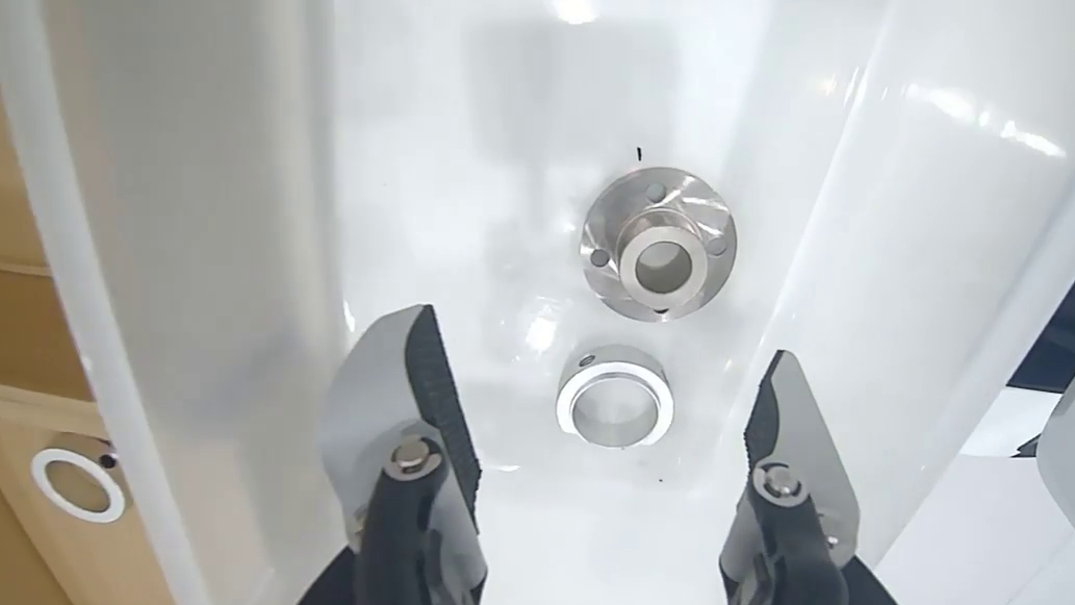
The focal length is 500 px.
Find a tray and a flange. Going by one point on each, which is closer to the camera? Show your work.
Tray: pixel (107, 217), depth ≈ 9.3 cm
Flange: pixel (660, 263), depth ≈ 17.0 cm
Compare the depths: 9.3 < 17.0
Closer to the camera: tray
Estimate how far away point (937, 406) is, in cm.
12.1
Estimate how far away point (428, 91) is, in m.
0.163
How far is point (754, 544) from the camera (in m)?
0.086
